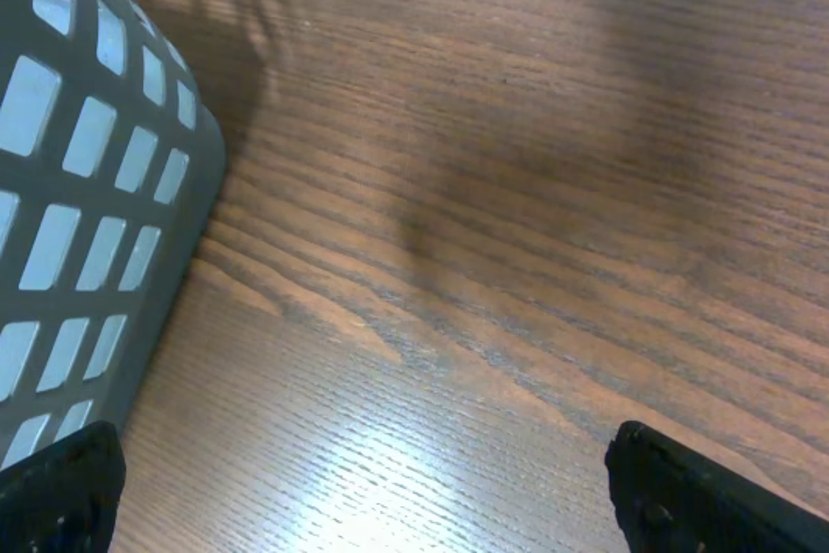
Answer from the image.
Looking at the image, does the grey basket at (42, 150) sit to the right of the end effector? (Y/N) N
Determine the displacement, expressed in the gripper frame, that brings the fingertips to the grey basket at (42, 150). 3.0 inches left / 1.8 inches up / 2.1 inches forward
